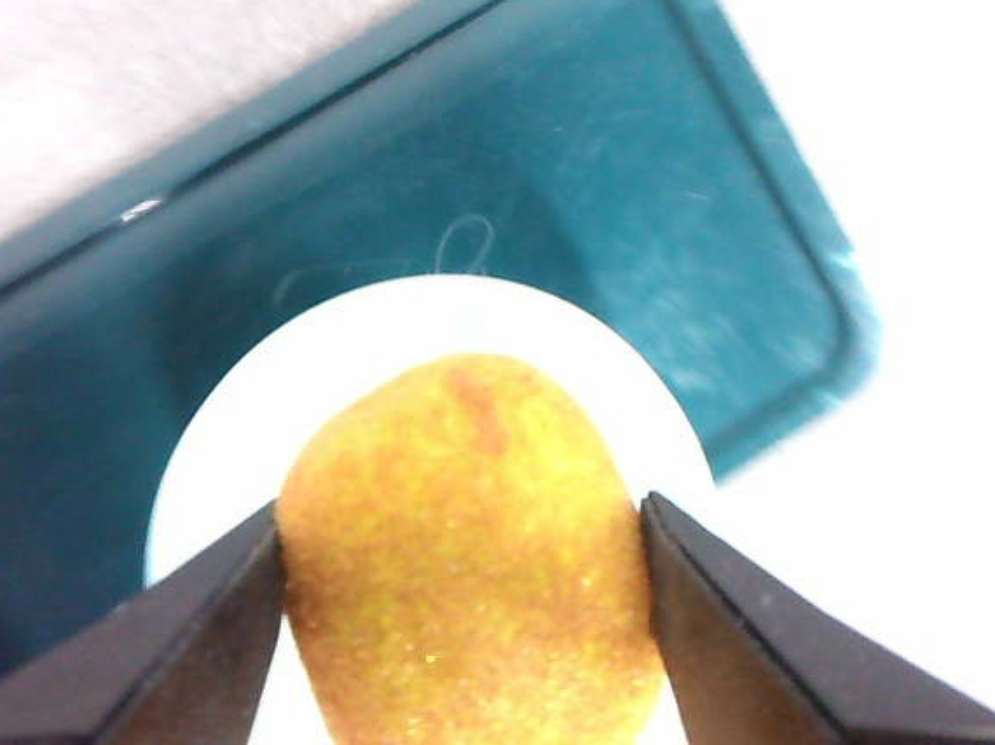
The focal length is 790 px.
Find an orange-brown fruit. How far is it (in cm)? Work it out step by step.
Location: (468, 588)
Endpoints: (288, 576), (639, 538)
Size in the image = sqrt((639 - 288)**2 + (576 - 538)**2) = 353 px
True size ~ 4.8 cm
Distance = focal length * true size / size in the image = 790 * 4.8 / 353 = 10.7 cm
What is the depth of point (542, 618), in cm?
9.9
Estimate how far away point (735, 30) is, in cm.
23.8
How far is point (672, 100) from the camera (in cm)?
23.7
